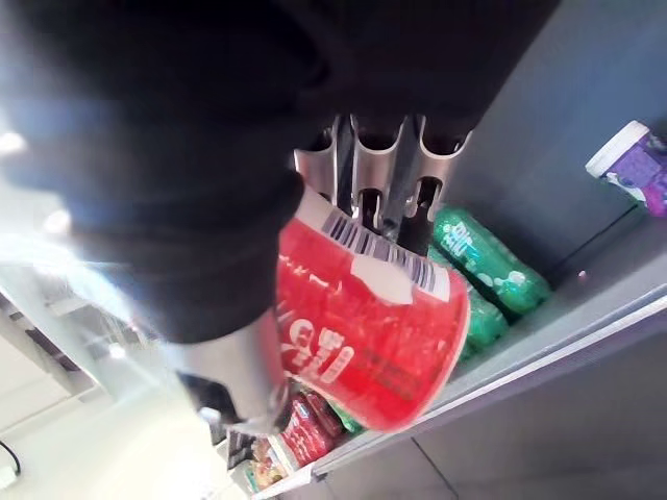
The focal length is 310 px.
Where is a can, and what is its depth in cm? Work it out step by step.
Position in the image: (365, 332)
Endpoints: (316, 390), (399, 246)
Apparent size = √((399 − 316)² + (390 − 246)²) = 166 px
Actual size ≈ 5.0 cm
Distance from the camera = focal length × actual size / apparent size = 310 × 5.0 / 166 = 9.3 cm
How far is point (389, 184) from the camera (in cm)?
12.4
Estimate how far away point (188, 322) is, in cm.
6.3
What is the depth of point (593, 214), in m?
0.35
